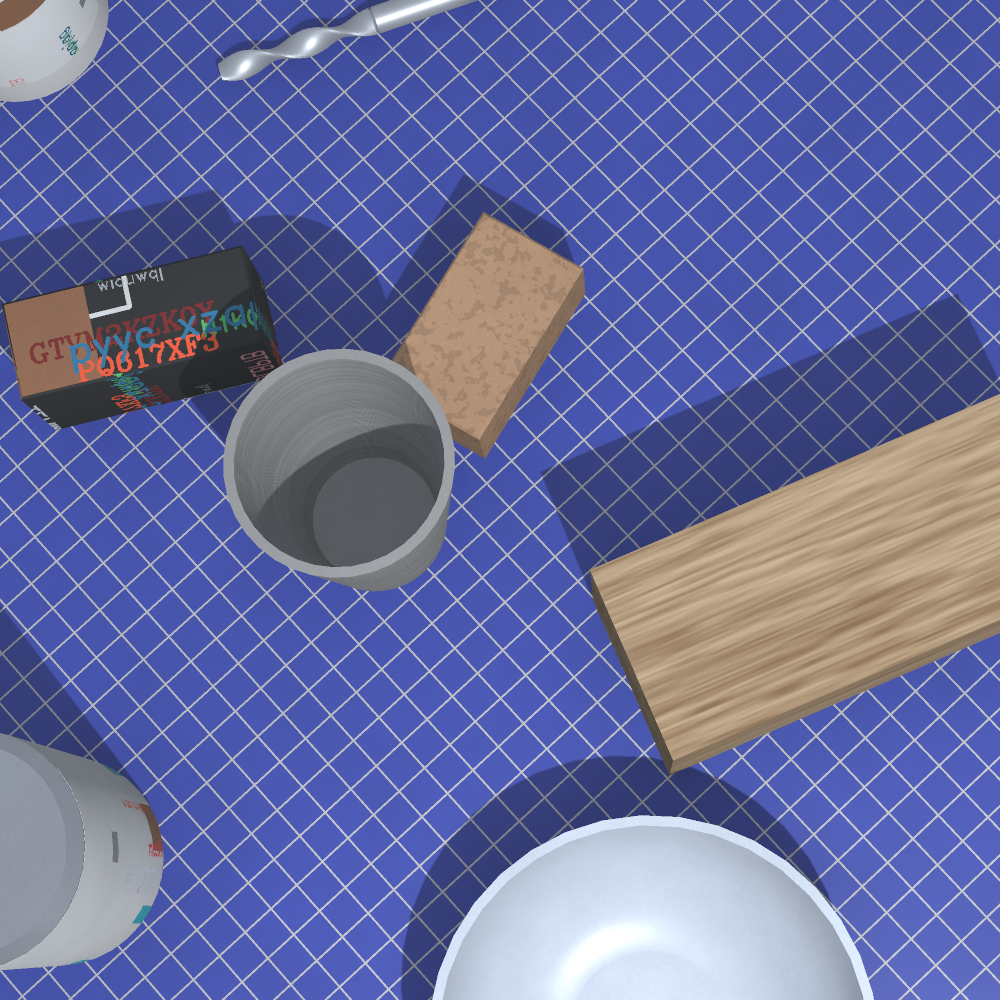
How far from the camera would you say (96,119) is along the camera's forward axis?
0.821m

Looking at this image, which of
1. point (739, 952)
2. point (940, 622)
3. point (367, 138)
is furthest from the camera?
point (367, 138)

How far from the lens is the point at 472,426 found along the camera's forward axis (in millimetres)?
762

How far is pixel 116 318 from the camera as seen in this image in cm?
75.9

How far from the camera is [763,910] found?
747 mm

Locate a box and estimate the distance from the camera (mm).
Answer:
[142,338], 757 mm

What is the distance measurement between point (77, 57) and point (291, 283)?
105 mm

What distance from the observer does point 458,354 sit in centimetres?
76.6

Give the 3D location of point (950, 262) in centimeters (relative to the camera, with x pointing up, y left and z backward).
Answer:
(7.8, -14.8, -79.7)

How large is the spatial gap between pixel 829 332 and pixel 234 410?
198mm

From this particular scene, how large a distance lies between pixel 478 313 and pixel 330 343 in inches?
2.40

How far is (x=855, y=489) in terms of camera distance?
28.05 inches

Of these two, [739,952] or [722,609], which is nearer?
[722,609]

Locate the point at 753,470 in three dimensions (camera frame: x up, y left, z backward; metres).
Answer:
(0.010, -0.082, -0.788)

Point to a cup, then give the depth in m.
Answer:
(342,469), 0.792 m

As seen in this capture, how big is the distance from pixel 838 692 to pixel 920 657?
0.027m

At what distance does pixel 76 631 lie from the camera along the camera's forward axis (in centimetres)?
79.1

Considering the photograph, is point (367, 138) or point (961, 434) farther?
point (367, 138)

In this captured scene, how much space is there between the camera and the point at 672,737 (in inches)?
27.67
